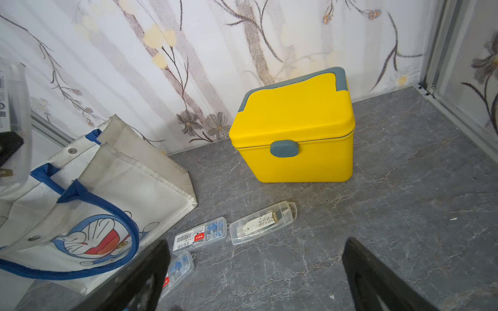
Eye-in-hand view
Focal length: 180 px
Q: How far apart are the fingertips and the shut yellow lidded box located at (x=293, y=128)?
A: Around 20.5 cm.
